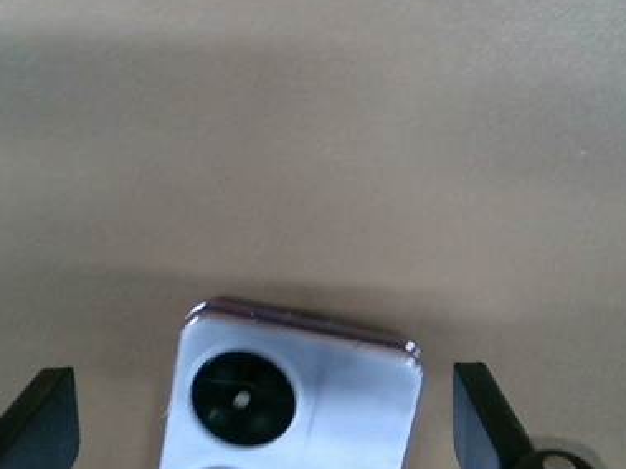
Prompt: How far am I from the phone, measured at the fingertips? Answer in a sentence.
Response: The gap is 2.9 centimetres.

